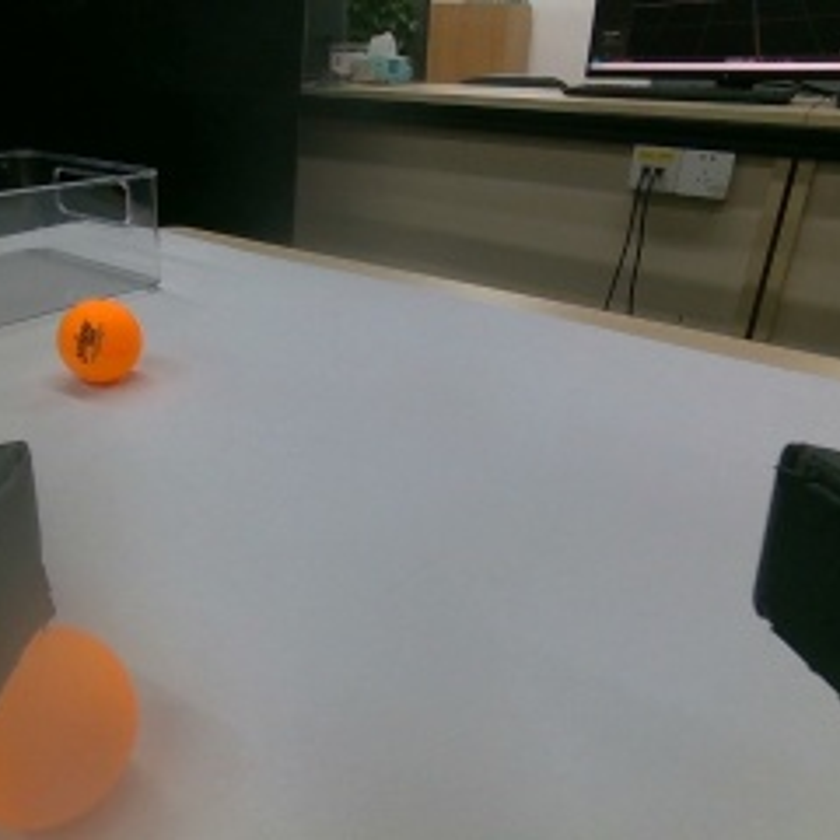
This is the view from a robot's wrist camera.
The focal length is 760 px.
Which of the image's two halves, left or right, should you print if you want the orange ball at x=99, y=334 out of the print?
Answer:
Right
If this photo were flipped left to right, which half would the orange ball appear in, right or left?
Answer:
Right
